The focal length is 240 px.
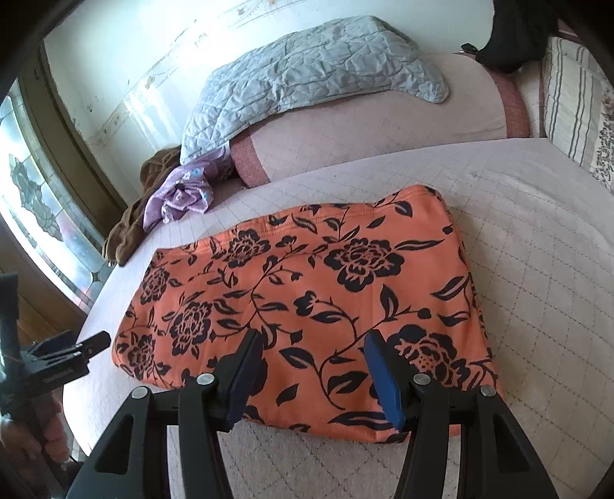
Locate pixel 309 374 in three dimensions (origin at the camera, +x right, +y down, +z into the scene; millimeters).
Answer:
(-2, 79, 166)

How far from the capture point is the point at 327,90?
1.170 ft

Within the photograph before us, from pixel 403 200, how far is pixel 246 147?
0.433 meters

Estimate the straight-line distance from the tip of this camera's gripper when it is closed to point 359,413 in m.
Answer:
0.069

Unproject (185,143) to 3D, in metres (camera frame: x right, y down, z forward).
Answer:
(-0.317, -0.316, 0.468)

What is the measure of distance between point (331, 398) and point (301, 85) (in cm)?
49.1

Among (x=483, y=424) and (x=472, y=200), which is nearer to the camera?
(x=483, y=424)

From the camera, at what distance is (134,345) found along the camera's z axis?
253mm

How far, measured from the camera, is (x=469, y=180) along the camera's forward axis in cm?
28.0

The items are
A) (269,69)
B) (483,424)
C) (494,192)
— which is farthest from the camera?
(269,69)

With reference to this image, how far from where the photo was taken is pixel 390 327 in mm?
171

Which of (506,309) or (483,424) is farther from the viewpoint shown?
(506,309)

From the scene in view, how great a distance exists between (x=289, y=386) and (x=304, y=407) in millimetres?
21

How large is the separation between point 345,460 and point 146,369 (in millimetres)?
250

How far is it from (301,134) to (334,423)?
0.523 metres

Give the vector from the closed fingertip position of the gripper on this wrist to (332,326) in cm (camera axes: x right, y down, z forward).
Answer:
(1.7, 1.1, 6.3)

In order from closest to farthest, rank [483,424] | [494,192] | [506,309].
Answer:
[483,424] → [506,309] → [494,192]

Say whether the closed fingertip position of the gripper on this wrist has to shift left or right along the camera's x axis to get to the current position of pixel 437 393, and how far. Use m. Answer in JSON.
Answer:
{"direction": "right", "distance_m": 0.042}

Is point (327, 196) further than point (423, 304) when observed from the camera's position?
Yes

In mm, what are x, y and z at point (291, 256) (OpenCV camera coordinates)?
(-22, -14, 265)

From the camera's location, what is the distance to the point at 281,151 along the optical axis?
1.633 ft

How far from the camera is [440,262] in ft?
0.601

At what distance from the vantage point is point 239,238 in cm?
33.0

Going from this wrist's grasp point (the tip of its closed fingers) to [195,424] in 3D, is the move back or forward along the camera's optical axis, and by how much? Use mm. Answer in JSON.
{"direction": "back", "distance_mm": 78}

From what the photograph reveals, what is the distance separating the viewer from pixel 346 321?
0.191 metres

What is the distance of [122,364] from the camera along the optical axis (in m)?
0.239

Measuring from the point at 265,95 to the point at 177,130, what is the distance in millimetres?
618
